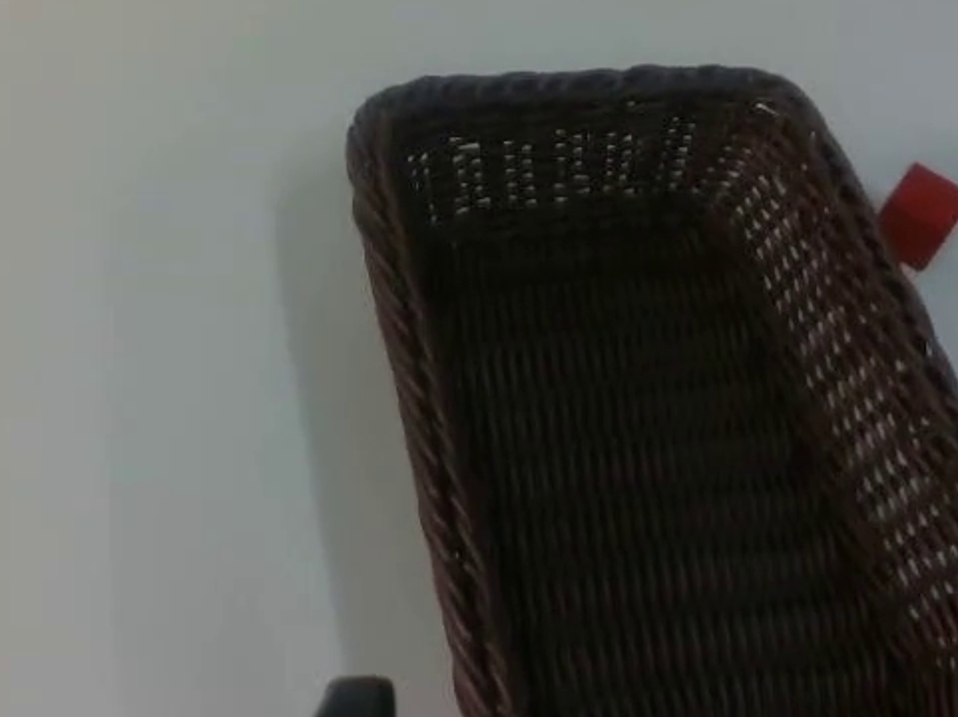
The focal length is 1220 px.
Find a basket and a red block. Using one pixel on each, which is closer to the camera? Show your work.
Basket: pixel (745, 576), depth ≈ 43.7 cm
Red block: pixel (923, 212), depth ≈ 52.1 cm
Comparison: 43.7 < 52.1
Closer to the camera: basket
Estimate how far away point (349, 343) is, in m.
0.480
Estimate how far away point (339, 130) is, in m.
0.543
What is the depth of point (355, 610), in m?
0.419
